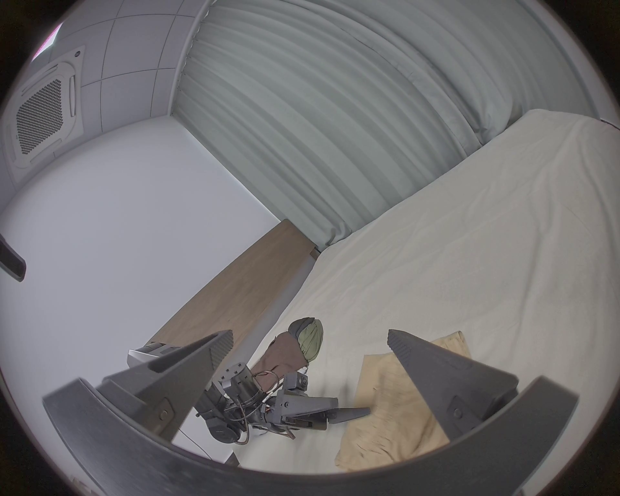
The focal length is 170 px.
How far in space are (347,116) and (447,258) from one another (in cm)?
99.4

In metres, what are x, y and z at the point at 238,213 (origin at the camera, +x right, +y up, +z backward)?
(-0.621, 0.305, -1.378)

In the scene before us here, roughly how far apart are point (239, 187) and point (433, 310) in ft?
5.603

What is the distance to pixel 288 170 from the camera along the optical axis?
1282 millimetres

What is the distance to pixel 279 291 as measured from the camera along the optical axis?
3.931ft

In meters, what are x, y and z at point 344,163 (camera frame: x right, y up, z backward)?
(0.242, 0.584, -1.069)

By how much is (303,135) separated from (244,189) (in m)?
0.799

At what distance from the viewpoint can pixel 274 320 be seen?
1.072m

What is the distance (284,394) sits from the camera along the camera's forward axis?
18.2 cm

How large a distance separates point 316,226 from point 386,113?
0.994 meters

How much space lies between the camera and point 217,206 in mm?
1288

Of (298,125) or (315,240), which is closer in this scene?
(298,125)

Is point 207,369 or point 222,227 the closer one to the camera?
point 207,369

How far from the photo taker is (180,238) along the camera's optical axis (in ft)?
3.298

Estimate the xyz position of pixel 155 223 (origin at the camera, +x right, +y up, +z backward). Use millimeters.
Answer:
(-1098, 177, -926)

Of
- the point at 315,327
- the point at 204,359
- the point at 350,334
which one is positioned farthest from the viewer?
the point at 315,327

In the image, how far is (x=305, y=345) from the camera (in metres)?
0.546

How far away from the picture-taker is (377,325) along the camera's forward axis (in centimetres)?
42.0

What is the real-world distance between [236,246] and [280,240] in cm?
36.6

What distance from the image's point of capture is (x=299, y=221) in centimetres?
148.5

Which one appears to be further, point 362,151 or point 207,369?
point 362,151

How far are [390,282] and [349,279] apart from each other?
0.847 ft

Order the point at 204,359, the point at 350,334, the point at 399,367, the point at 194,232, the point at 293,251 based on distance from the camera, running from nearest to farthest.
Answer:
the point at 204,359 → the point at 399,367 → the point at 350,334 → the point at 194,232 → the point at 293,251
